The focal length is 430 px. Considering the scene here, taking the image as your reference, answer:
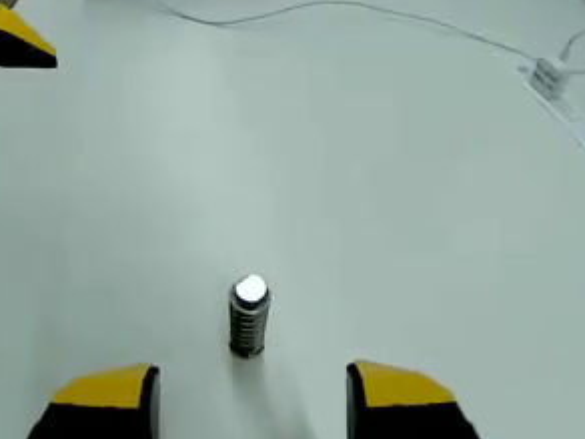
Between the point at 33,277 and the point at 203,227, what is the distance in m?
0.10

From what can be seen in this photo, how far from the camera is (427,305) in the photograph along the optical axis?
22.2 centimetres

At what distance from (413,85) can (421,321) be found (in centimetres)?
23.3

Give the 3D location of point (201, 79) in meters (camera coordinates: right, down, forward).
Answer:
(-0.076, -0.117, 0.333)

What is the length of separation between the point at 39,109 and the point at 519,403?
39.2 cm

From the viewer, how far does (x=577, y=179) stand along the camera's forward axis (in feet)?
1.00

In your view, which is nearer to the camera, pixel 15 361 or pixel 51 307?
pixel 15 361

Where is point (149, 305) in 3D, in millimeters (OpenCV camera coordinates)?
(-72, 45, 204)

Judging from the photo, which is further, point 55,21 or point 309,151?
point 55,21

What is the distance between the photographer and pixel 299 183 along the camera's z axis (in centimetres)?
26.9

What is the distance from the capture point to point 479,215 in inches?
10.54

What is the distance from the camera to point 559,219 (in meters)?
0.27

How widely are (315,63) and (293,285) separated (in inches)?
9.06

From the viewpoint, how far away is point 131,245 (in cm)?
22.4

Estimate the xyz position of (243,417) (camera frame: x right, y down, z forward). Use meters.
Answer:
(-0.020, 0.090, 0.175)

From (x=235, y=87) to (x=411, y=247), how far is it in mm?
191

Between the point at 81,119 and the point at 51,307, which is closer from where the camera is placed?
the point at 51,307

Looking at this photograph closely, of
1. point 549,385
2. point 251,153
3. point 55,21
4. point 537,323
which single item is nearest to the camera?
point 549,385

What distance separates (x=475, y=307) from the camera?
0.22 meters

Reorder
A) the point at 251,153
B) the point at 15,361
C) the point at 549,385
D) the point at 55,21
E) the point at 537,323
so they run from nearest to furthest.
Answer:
the point at 15,361 → the point at 549,385 → the point at 537,323 → the point at 251,153 → the point at 55,21

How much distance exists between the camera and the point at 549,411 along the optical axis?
0.18m

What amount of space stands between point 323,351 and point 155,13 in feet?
1.31

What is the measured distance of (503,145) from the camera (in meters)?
0.32
